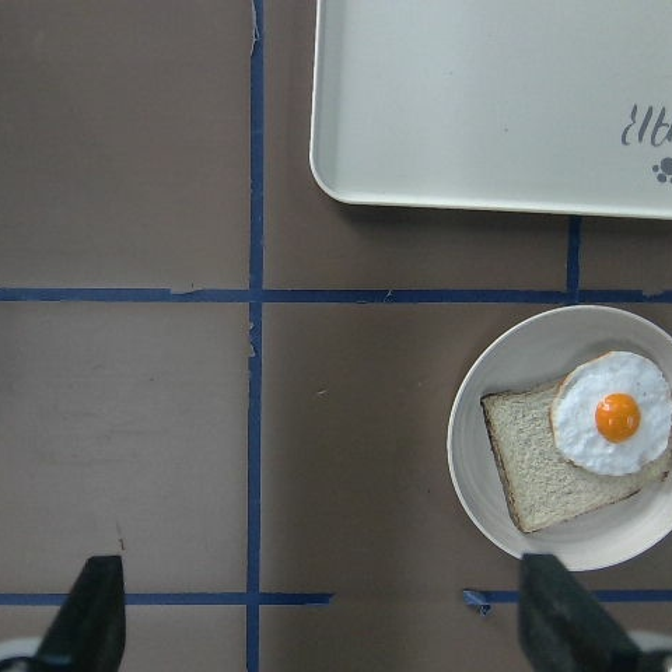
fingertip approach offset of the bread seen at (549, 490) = 32.0 centimeters.
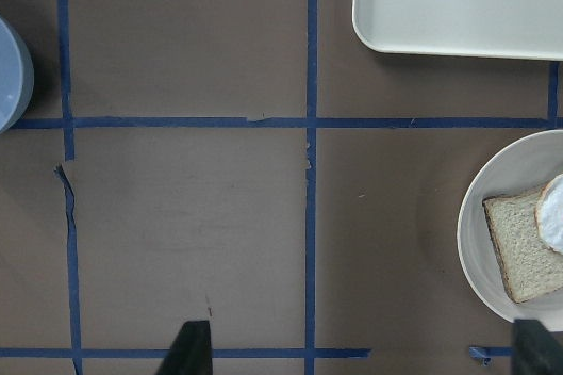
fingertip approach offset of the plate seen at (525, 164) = 33.2 centimeters.
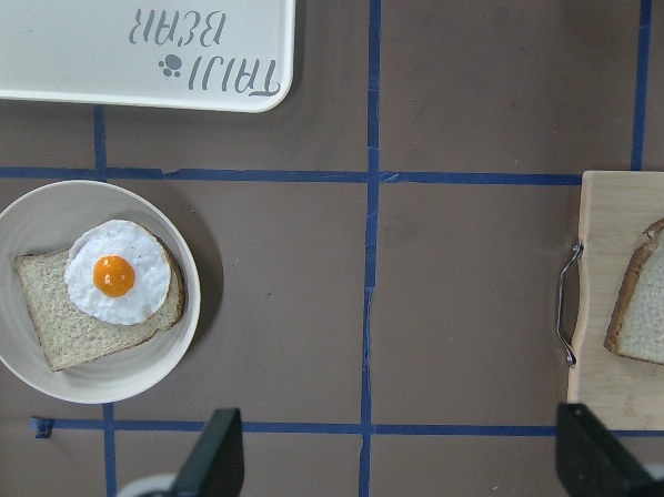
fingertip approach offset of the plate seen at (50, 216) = 29.9 centimeters.
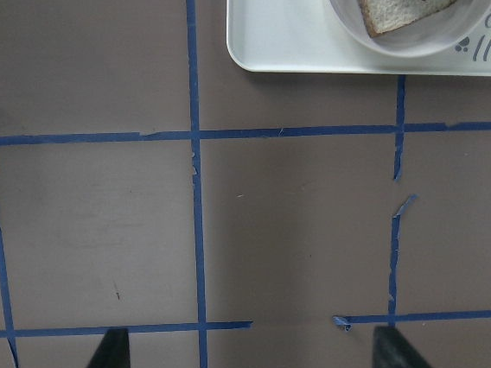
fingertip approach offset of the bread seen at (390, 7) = 30.2 centimeters.
